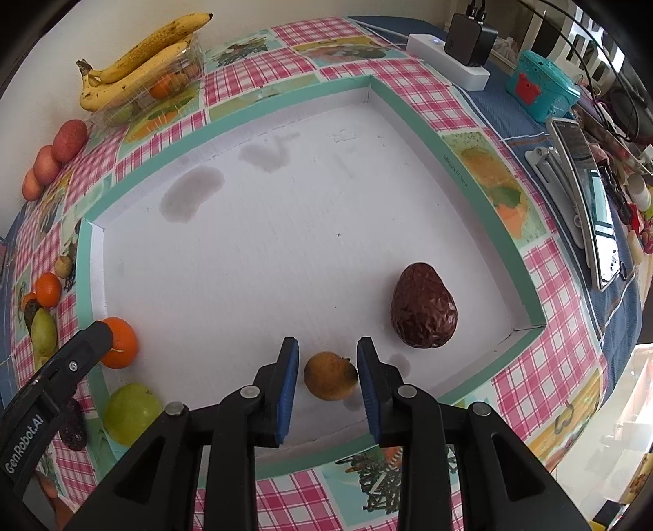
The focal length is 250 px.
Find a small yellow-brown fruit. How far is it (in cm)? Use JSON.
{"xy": [329, 376], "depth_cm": 11.4}
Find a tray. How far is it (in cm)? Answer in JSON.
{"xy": [389, 150], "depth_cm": 16.8}
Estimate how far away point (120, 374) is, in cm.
13.6
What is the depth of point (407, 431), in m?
0.064
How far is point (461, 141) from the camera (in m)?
0.172
